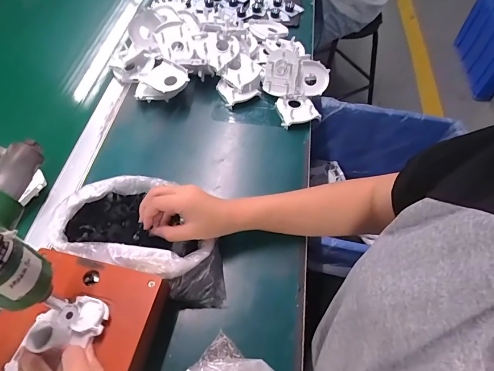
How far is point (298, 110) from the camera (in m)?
0.587
